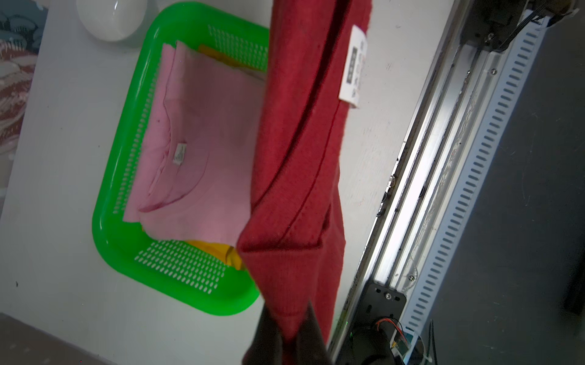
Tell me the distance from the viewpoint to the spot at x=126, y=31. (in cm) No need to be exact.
36 cm.

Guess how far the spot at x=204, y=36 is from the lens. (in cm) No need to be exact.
29 cm.

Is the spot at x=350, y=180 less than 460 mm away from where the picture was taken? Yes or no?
Yes.

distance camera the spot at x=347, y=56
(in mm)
81 mm.

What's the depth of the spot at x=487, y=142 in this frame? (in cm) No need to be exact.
35 cm.

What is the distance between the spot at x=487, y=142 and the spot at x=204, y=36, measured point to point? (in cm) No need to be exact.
48 cm.

